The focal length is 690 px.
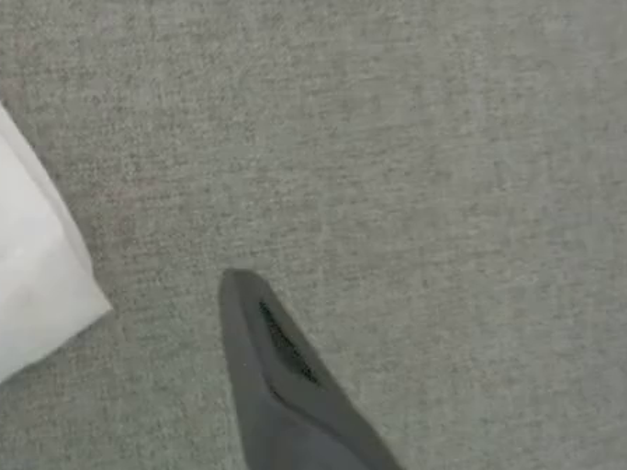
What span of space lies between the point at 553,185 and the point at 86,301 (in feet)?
0.343

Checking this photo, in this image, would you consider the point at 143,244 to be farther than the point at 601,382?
No

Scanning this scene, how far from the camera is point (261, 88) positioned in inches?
5.31

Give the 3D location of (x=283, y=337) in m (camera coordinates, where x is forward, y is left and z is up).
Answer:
(0.097, 0.004, -0.014)

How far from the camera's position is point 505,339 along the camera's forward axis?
16.6cm

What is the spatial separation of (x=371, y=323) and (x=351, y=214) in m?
0.022

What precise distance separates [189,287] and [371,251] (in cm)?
3.8

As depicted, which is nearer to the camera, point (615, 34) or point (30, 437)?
point (30, 437)

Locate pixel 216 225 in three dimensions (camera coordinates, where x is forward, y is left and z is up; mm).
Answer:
(131, 18, 2)

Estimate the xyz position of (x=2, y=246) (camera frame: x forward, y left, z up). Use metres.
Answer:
(0.111, 0.052, -0.003)

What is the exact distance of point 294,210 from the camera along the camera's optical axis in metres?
0.139

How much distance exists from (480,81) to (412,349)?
0.186 ft

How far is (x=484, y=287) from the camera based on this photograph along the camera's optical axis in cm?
16.3

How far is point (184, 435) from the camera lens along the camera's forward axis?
0.130m

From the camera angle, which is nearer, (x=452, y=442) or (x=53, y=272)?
(x=53, y=272)

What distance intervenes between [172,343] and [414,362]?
0.170 ft

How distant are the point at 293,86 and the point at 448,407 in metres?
0.074

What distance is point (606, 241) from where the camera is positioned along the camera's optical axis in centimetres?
17.9

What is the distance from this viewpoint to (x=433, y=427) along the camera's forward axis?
158 mm

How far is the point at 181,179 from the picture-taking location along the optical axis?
0.419 feet

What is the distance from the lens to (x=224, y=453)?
13.4 cm
